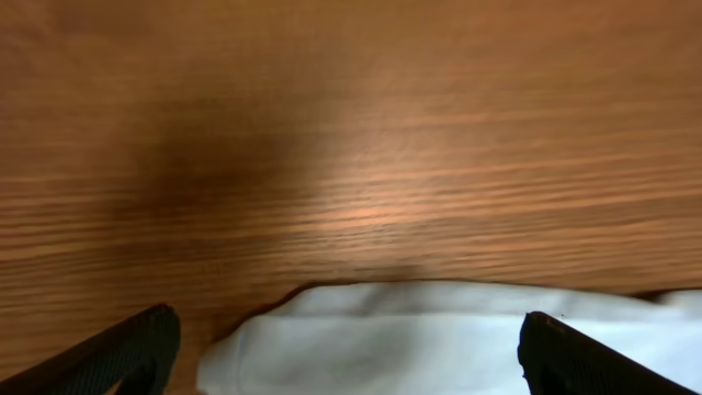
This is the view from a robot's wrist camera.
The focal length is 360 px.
From this vantage point, how far off is the point at x=588, y=230 (centimeters)?
16.7
From this vantage point, how far off is the point at x=577, y=153 (centimeters)?
16.7
From this vantage point, how far off is the point at x=213, y=58 (centimeters)?
14.6
From this vantage point, how far off is the point at x=507, y=322 (centimeters)?
16.1
From this vantage point, how far off is the point at x=516, y=335 (centimeters)?
16.2
From this vantage point, how far off is the point at x=380, y=274 (centimeters)?
15.5
How far away does the point at x=108, y=66 sit from the point where this was shot (centimeters)?
14.1
Calculate the distance from the point at x=108, y=66 to the point at x=516, y=335. I need it in centimeters.
20.9
